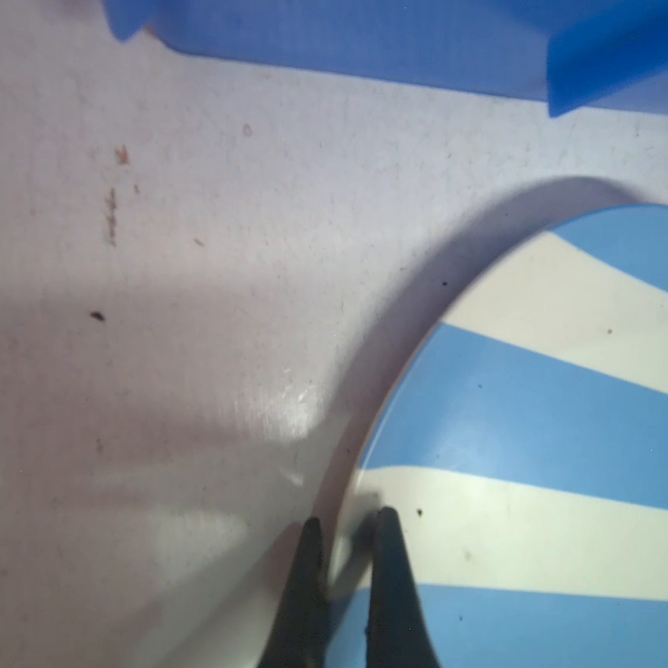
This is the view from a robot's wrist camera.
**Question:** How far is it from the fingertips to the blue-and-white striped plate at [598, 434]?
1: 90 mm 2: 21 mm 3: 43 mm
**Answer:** 1: 90 mm

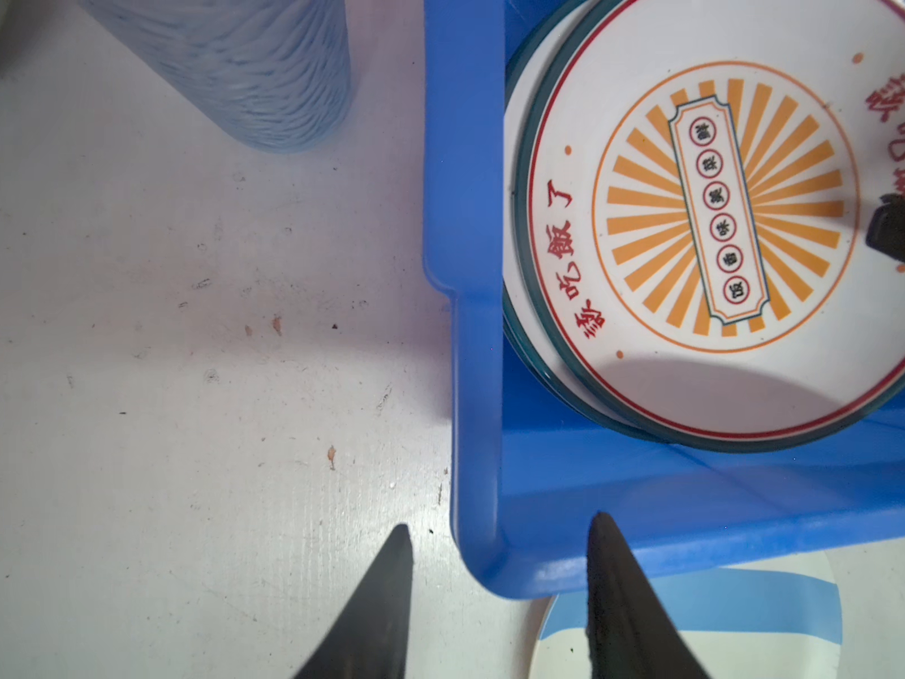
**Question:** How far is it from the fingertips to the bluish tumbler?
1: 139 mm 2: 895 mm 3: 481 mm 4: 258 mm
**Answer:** 1: 139 mm

